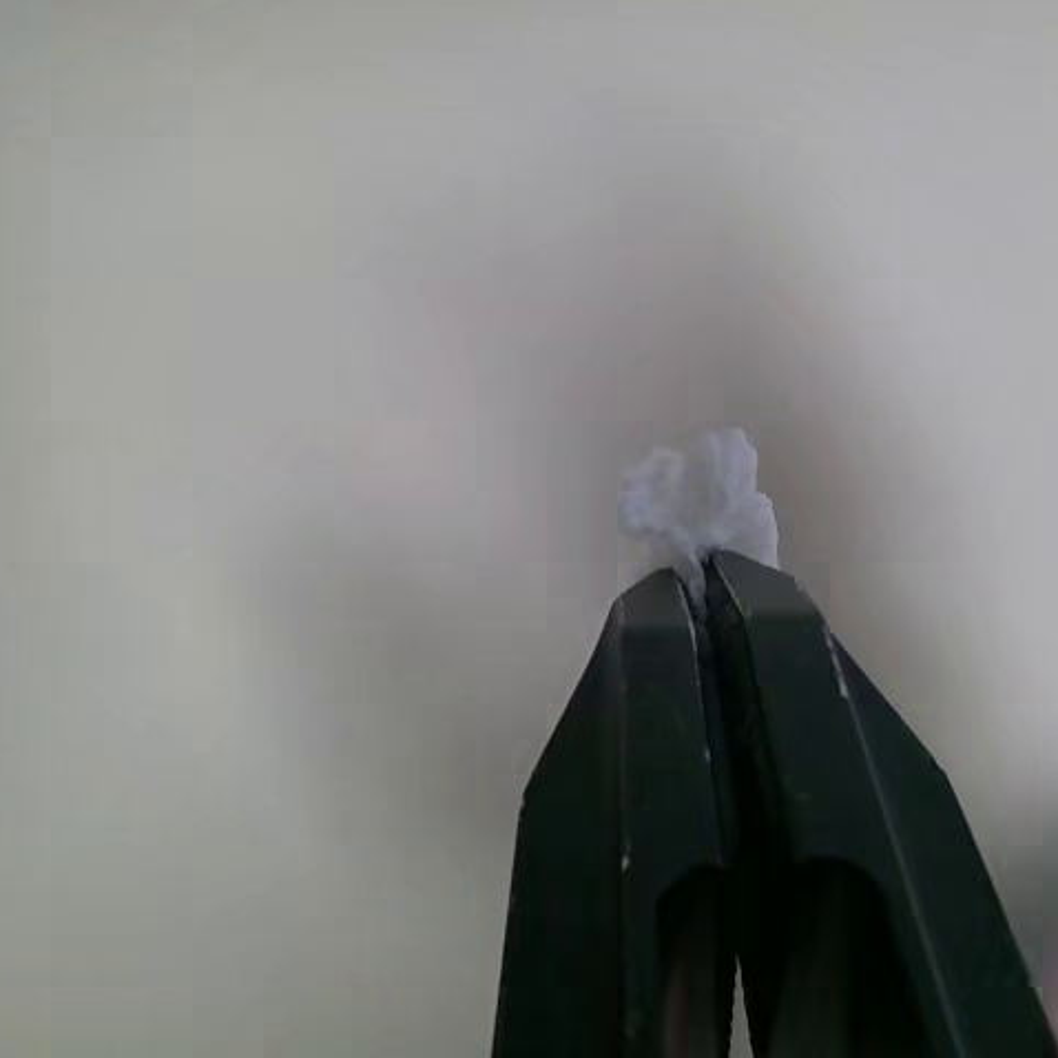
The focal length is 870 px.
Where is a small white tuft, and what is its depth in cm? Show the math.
Pixel: (700, 496)
Endpoints: (630, 537), (762, 492)
Apparent span = sqrt((762 - 630)^2 + (537 - 492)^2) = 139 px
Actual span ≈ 1.6 cm
Distance from the camera = focal length * actual span / apparent span = 870 * 1.6 / 139 = 10.0 cm
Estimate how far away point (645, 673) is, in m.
0.07
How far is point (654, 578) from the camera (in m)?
0.09
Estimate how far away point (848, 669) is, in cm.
7.1
